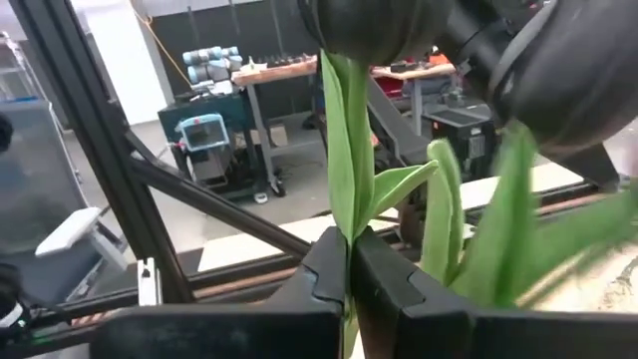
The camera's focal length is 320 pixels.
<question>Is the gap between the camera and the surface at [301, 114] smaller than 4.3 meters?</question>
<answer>yes</answer>
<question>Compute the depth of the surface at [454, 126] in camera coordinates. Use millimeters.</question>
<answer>The surface at [454, 126] sits about 2020 millimeters away.</answer>
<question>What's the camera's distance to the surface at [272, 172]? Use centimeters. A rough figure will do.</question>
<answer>Estimated at 265 centimeters.</answer>
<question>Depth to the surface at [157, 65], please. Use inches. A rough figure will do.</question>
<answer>That's 164 inches.</answer>
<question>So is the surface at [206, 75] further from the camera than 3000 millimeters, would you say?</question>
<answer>no</answer>
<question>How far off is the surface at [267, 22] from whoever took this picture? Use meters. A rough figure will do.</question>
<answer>The surface at [267, 22] sits about 3.80 meters away.</answer>
